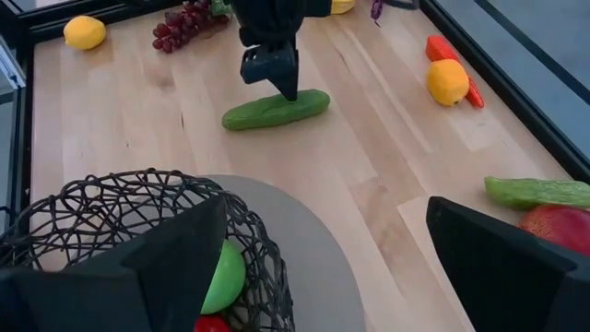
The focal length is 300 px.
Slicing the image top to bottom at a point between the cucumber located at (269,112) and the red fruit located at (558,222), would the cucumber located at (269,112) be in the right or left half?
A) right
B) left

B

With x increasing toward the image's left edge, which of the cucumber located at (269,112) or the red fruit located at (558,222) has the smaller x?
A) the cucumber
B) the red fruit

B

